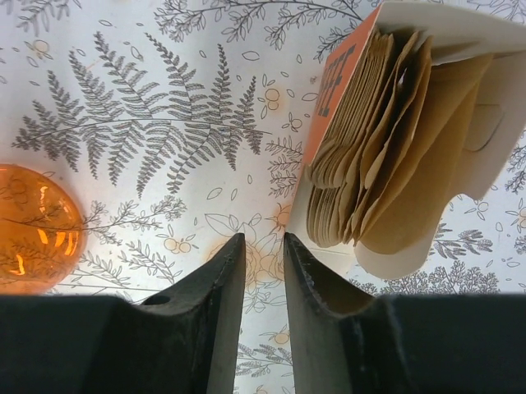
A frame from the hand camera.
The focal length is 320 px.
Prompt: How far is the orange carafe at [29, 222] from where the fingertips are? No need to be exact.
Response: Approx. 174 mm

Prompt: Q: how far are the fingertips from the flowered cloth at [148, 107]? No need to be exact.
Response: Approx. 120 mm

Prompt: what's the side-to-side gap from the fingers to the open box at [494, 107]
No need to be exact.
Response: Right by 78 mm

